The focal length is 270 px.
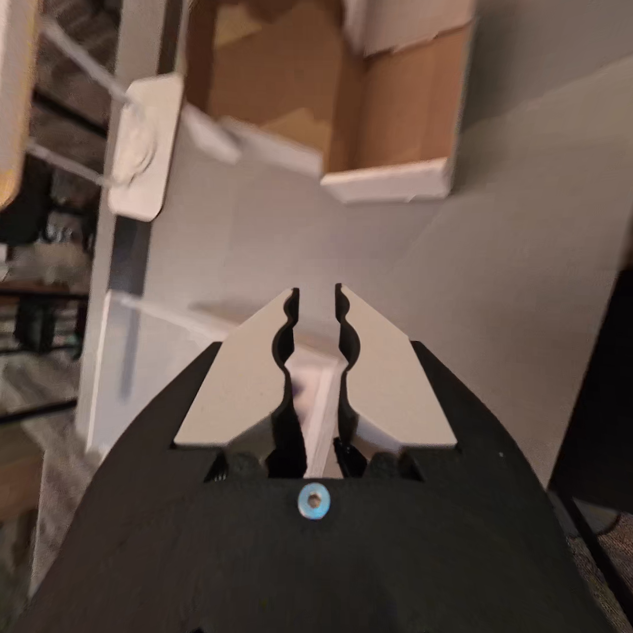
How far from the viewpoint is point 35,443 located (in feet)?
8.13

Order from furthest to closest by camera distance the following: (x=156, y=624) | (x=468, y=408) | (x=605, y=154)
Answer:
1. (x=605, y=154)
2. (x=468, y=408)
3. (x=156, y=624)

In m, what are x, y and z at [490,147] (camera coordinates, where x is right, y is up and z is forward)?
(0.150, 0.146, 0.229)

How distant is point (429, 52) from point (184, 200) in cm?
35.8

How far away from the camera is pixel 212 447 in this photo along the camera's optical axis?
0.06 meters

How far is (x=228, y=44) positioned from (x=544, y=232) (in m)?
0.29

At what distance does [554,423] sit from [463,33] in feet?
1.12

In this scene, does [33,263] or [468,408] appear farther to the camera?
[33,263]

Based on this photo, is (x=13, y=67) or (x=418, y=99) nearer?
(x=418, y=99)

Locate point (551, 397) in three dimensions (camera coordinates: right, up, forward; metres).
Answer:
(0.186, -0.064, 0.210)

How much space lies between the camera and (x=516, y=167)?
0.22m

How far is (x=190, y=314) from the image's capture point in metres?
0.41

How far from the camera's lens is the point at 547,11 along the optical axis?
0.691ft

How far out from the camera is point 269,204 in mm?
337

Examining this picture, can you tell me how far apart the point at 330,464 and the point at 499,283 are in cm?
25.1

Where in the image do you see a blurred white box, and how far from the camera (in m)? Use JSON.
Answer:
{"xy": [143, 359], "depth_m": 0.462}

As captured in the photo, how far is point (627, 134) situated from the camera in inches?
7.50

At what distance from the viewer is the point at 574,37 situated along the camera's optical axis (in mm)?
203
